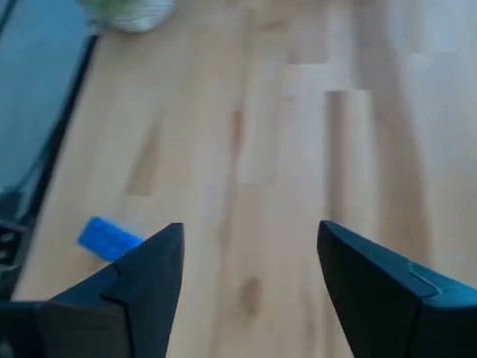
[request] If we only count the gripper's forward direction, how far is the blue block near <109, 238> from the fingertips? Give it in centimetres.
[reply] 18.1 centimetres forward.
[request] Need to align with the blue block near <109, 238>: what's my horizontal and vertical correction? Give it in centimetres.
[reply] 12.4 centimetres to the left and 11.0 centimetres down to line up with the blue block near <109, 238>.
